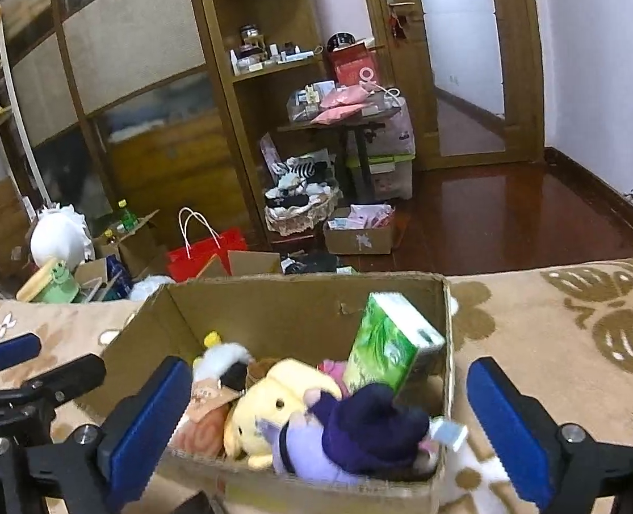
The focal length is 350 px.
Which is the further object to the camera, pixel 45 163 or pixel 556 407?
pixel 45 163

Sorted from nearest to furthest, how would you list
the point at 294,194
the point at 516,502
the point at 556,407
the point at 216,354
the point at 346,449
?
the point at 346,449 → the point at 516,502 → the point at 556,407 → the point at 216,354 → the point at 294,194

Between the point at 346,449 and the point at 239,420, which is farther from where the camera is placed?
the point at 239,420

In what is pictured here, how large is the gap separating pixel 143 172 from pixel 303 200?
772 mm

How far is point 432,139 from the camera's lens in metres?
1.72

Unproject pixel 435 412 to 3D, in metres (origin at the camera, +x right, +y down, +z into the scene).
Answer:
(0.090, 0.119, 0.238)

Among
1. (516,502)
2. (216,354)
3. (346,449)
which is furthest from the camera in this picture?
(216,354)

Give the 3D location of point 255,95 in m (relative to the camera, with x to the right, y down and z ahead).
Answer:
(-0.243, -0.631, 1.257)

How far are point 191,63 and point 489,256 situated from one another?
4.211ft

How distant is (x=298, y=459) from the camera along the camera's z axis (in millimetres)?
151

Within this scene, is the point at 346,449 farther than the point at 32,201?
No

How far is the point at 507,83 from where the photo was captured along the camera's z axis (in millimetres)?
1479

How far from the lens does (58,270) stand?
77.1 cm

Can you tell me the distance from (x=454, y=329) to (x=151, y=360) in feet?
0.91

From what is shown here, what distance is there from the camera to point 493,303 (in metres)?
0.32

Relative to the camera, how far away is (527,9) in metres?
1.22

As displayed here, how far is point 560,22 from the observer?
3.695 ft

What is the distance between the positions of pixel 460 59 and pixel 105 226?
6.516ft

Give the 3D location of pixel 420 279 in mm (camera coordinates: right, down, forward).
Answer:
(68, 15, 222)

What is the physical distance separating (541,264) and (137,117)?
5.570ft

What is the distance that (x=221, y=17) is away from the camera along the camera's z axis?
1004 mm

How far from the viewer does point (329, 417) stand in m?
0.14

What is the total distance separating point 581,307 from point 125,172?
1668mm
